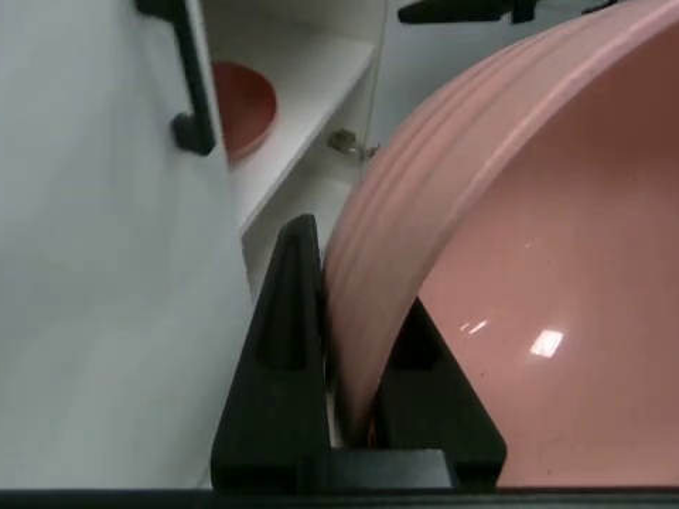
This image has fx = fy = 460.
- Tell me the distance from the viewpoint to point (167, 159). A rough figure will do.
- about 9 inches
- Report the depth difference of point (178, 290) with respect to point (562, 222). A rough figure will do.
- about 6 inches
- How far is point (204, 364) from me, looking through this camera? A rough figure will do.
- about 15 inches
- Of point (140, 300) and point (624, 316), which has the smaller depth?
- point (624, 316)
- Is point (43, 190) nearer than 10 inches to the camera or not? True or false?
- true
- So how far is point (624, 316) from point (167, 159)? A rough figure will do.
- about 8 inches
- What's the spatial distance between point (140, 300) and point (204, 364)? A rough figure will do.
- about 6 inches
- distance point (562, 222) and point (43, 190)
A rough figure will do.
- about 7 inches
